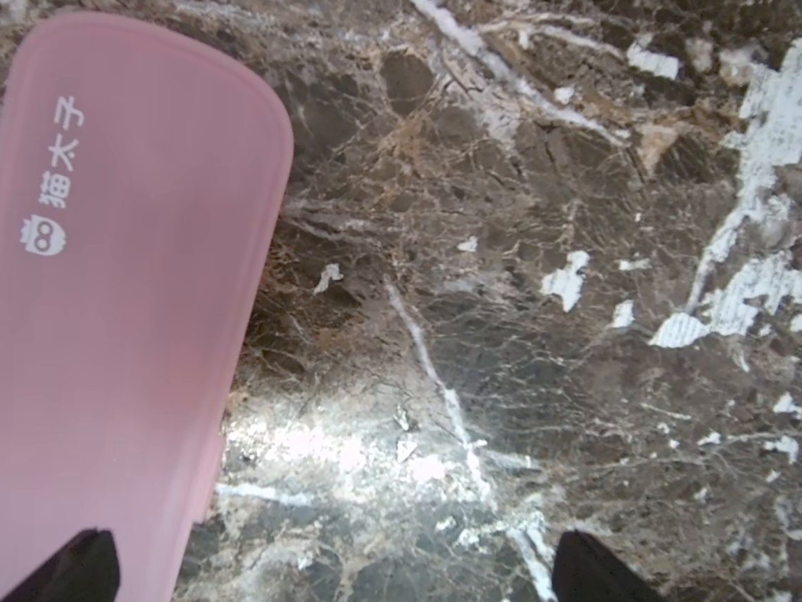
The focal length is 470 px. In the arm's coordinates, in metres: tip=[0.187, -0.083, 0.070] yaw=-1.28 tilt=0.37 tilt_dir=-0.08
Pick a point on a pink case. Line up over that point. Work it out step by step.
Pink case: at (118, 249)
Where the gripper would land: (307, 430)
Error right in the picture ≈ -0.051 m
Error up in the picture ≈ 0.057 m
Picture right, in the arm's axes = (cos(yaw), sin(yaw)) = (cos(-1.28), sin(-1.28)) = (0.287, -0.958)
Picture up, in the arm's axes = (-sin(yaw), cos(yaw)) = (0.958, 0.287)
Move = error right × picture right + error up × picture up = -0.051 × (0.287, -0.958) + 0.057 × (0.958, 0.287) = (0.040, 0.065) m
Target = tip + move = (0.187, -0.083) + (0.040, 0.065) = (0.227, -0.018) m
Distance to move = √(0.040² + 0.065²) = 0.076 m
Already lined up (within 0.02 m)? 0.076 ≥ 0.02, so no
